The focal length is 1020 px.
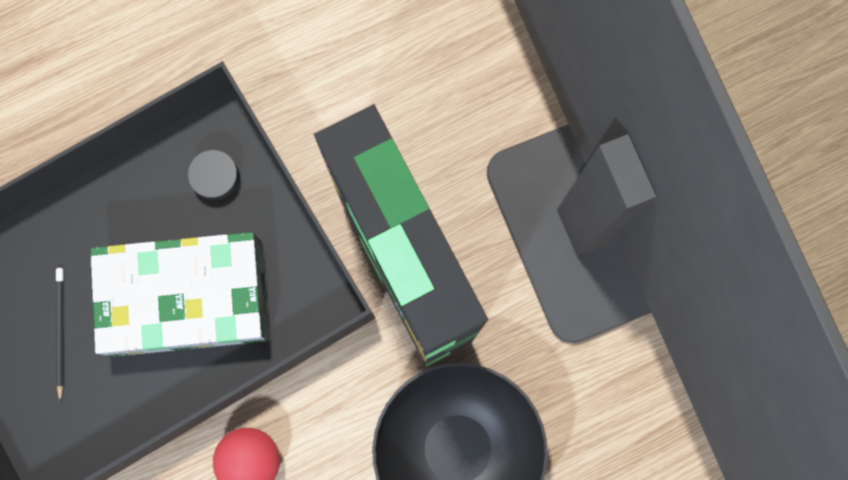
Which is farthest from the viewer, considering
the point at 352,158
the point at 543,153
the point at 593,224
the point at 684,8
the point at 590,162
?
the point at 543,153

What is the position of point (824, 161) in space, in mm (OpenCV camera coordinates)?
(792, -155, 2024)

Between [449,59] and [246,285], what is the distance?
1.097 feet

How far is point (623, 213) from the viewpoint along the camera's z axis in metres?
0.837

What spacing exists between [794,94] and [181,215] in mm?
1408

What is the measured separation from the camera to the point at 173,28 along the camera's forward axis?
1128mm

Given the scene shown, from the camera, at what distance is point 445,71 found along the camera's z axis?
1120 mm

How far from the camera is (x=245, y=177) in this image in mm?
1098

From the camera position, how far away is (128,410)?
105.8 cm

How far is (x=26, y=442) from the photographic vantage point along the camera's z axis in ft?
3.454

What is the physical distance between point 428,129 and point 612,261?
24.3 cm

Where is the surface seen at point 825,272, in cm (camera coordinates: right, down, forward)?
(78.0, 6.3, 198.8)

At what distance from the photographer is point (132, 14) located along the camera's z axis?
1131 mm

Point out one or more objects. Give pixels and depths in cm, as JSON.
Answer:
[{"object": "box", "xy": [401, 235], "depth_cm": 80.0}]

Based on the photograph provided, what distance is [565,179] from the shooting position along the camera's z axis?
1090 mm

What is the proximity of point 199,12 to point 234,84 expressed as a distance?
5.60 inches

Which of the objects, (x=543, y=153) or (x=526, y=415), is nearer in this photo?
(x=526, y=415)
